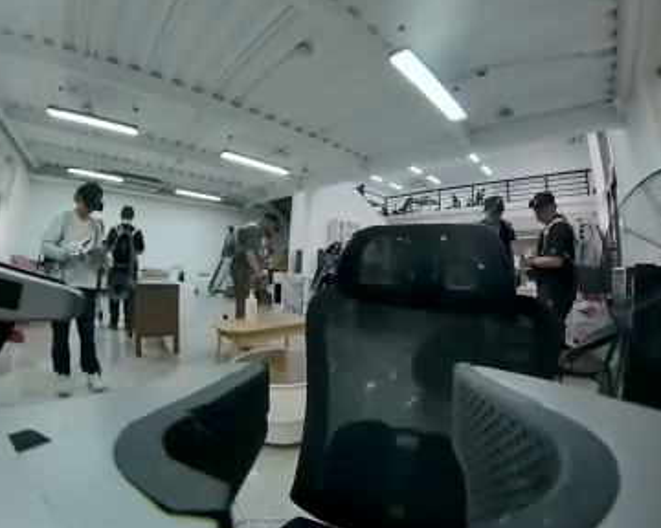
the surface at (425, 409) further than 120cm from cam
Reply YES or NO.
NO
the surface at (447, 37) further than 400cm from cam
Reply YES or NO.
NO
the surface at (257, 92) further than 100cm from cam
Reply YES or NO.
YES
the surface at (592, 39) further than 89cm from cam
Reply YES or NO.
YES
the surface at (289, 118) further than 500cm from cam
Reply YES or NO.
NO
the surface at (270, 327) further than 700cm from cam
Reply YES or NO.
NO
